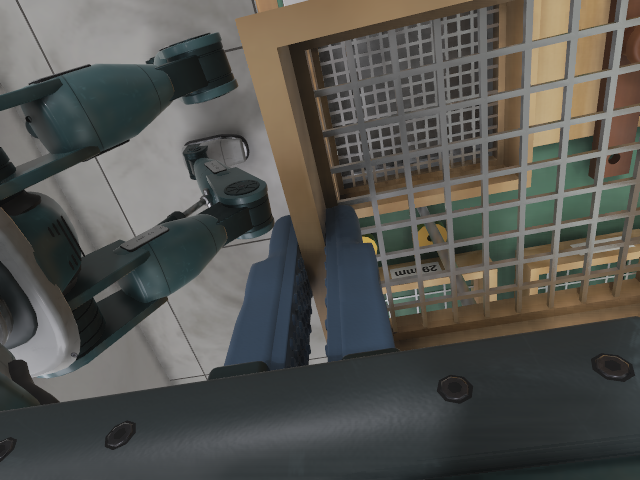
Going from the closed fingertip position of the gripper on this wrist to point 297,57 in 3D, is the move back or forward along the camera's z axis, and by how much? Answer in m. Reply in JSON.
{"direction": "back", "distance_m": 0.023}

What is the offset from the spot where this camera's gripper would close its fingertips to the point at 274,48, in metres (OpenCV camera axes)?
(-0.011, -0.044, -0.054)

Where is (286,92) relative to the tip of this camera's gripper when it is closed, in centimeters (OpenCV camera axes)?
(-0.8, -3.5, -4.8)

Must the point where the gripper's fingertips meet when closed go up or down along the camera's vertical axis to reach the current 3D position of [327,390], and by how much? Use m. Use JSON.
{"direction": "down", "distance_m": 0.025}

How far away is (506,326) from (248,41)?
158 mm

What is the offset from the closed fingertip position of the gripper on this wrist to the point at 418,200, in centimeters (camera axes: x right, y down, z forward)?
(7.5, -2.8, 15.7)

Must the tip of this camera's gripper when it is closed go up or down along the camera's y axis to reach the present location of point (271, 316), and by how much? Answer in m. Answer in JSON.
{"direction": "down", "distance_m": 0.021}

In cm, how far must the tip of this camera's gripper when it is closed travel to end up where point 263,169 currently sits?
117.4

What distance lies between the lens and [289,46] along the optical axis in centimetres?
12.8

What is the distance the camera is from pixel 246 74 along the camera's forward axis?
115.0cm

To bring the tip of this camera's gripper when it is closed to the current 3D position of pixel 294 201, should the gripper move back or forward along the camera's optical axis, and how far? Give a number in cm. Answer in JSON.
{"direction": "back", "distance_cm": 3.3}

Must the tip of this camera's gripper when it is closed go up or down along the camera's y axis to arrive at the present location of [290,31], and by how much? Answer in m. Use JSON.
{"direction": "up", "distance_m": 0.047}

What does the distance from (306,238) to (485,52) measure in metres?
0.082

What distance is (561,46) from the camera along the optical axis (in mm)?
322

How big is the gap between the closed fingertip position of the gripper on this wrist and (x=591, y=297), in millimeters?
127

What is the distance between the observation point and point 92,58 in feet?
3.705

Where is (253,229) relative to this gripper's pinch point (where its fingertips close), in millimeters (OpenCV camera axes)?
(-136, -19, 685)

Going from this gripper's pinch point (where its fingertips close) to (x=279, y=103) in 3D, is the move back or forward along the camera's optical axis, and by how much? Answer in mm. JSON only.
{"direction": "back", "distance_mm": 47}

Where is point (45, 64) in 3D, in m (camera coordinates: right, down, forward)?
(-0.765, -0.489, 1.137)
